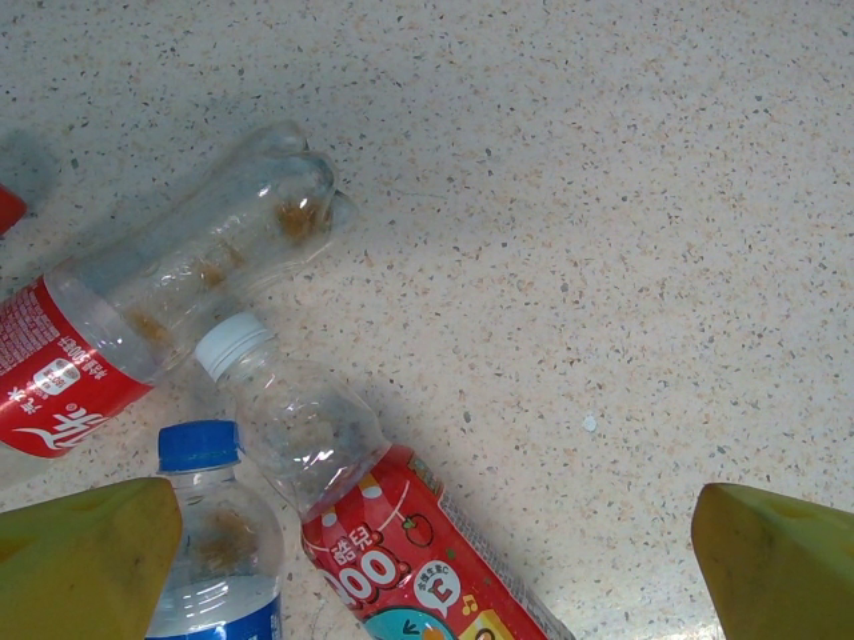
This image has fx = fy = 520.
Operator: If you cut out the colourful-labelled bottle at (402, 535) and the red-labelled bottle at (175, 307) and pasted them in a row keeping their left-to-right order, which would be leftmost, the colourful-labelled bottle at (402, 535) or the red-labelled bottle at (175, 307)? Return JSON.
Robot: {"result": "the red-labelled bottle"}
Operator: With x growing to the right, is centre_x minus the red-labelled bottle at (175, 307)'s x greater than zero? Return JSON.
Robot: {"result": "yes"}
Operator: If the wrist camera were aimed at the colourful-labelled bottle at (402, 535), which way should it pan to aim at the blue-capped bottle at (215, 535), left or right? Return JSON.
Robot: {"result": "left"}
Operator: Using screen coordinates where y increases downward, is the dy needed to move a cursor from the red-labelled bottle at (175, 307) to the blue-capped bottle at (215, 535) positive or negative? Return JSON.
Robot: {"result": "positive"}
